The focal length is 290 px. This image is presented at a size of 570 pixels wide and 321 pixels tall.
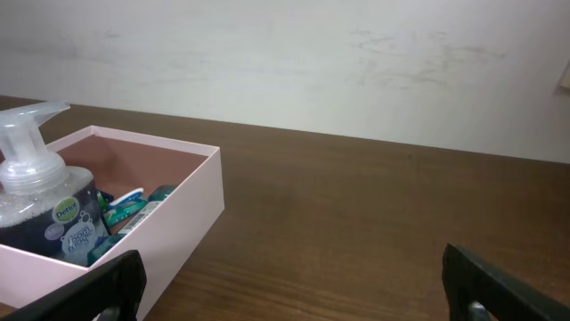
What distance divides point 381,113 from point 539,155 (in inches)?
12.26

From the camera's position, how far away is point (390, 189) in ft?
1.466

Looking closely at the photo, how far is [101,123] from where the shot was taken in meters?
0.620

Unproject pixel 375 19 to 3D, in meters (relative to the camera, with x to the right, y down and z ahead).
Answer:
(0.164, -0.247, 0.507)

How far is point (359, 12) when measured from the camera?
1.666ft

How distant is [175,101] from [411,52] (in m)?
0.509

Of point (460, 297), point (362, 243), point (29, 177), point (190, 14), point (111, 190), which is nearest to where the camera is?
point (460, 297)

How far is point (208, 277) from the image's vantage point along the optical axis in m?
0.293

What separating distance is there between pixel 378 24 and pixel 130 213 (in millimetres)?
497

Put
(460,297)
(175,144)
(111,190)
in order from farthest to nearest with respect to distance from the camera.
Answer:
(111,190) → (175,144) → (460,297)

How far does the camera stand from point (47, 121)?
616mm

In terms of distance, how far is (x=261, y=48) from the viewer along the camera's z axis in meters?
0.574

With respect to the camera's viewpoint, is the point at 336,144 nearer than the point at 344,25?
No

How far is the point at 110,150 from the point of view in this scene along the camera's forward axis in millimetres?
399

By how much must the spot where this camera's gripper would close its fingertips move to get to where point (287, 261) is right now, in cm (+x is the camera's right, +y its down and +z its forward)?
(0.5, 7.7, 22.1)

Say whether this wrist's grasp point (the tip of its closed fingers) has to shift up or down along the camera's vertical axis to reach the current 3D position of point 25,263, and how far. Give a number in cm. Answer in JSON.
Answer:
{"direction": "down", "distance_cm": 4.1}

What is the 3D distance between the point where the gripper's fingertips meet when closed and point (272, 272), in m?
0.224

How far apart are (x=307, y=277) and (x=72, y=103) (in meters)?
0.769

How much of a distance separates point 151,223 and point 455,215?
38.4cm

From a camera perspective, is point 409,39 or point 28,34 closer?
point 409,39

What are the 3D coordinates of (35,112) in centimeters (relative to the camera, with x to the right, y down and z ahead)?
(-20.1, -3.8, 23.2)

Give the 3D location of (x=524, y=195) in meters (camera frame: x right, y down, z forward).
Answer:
(0.380, 0.057, 0.449)

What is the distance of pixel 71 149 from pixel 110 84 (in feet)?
1.292

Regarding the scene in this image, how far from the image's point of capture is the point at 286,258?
0.320 meters

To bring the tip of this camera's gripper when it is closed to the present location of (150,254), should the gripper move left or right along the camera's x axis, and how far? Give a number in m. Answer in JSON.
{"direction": "left", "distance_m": 0.113}

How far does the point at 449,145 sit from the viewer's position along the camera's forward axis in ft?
1.915
